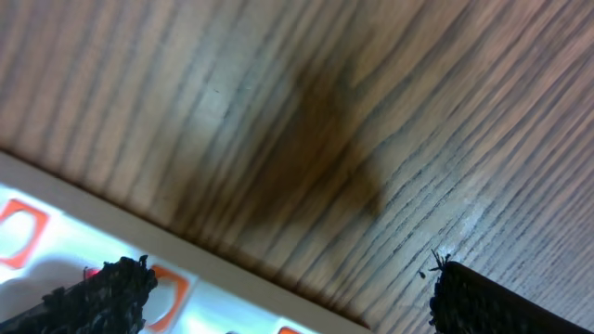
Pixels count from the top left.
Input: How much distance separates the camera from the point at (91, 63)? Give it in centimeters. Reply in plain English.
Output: The distance between the lens and the point at (91, 63) is 11.2 centimeters.
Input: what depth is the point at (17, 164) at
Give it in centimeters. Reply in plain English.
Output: The distance between the lens and the point at (17, 164) is 11.8 centimeters.
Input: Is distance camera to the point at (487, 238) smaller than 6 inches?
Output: Yes.
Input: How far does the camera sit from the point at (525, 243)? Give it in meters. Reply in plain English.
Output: The estimated depth of the point at (525, 243) from the camera is 0.125 meters.
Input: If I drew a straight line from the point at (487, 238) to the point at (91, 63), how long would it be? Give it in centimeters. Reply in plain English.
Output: Going straight from the point at (487, 238) to the point at (91, 63) covers 17.2 centimeters.
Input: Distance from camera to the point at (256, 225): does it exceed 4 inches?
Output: Yes.
